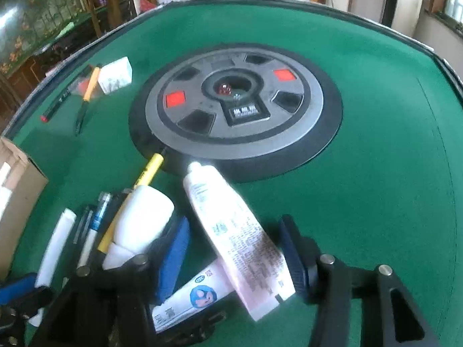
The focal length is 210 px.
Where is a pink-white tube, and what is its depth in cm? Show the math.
Position in the image: (235, 233)
Edges: (213, 248), (259, 222)
Size in the image = √((259 − 213)² + (248 − 222)²) = 53 px
Real size ≈ 2.9 cm
Depth = focal length × real size / size in the image = 210 × 2.9 / 53 = 11.5 cm
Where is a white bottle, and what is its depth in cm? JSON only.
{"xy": [141, 220], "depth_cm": 10.0}
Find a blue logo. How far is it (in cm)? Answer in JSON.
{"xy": [198, 297], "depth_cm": 9.8}
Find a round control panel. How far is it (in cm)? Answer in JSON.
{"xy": [235, 106], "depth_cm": 18.9}
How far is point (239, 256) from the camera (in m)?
0.104
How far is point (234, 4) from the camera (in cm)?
43.5
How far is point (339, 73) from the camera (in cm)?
21.6
